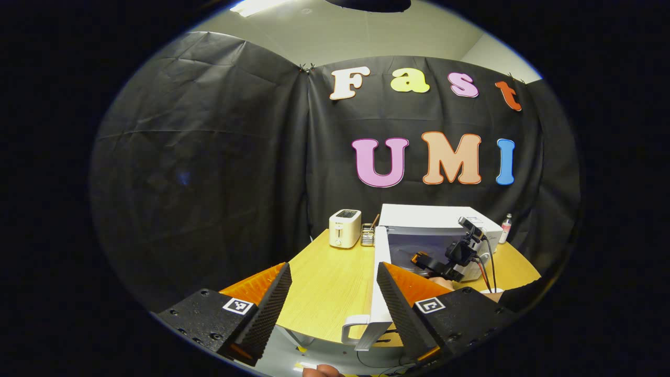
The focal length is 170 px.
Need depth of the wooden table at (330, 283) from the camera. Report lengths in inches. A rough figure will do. 18 in.
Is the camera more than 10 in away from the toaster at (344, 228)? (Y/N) Y.
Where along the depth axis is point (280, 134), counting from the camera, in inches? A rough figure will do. 30 in.
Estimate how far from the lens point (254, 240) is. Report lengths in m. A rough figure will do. 0.63 m.
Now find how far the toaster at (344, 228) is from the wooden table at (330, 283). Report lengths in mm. 242 mm.
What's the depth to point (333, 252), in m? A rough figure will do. 0.63 m.
